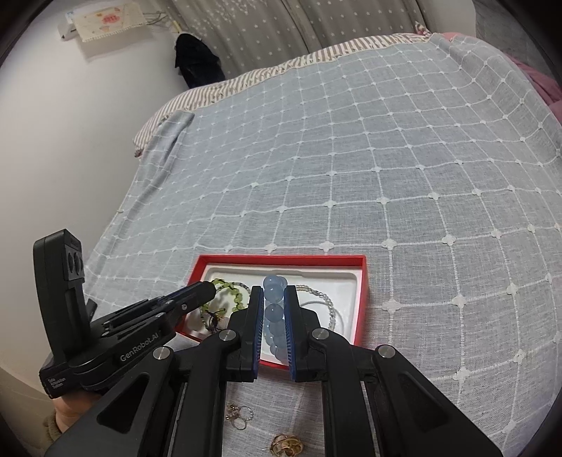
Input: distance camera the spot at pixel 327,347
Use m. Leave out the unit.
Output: 0.068
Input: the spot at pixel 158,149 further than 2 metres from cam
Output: Nope.
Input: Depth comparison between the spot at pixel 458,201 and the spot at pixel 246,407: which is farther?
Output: spot at pixel 458,201
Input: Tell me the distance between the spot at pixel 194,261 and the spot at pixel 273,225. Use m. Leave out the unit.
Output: 0.138
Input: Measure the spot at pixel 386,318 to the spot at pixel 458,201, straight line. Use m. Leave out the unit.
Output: 0.175
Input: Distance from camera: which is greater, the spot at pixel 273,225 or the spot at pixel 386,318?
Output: spot at pixel 273,225
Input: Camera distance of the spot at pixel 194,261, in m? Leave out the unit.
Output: 0.324
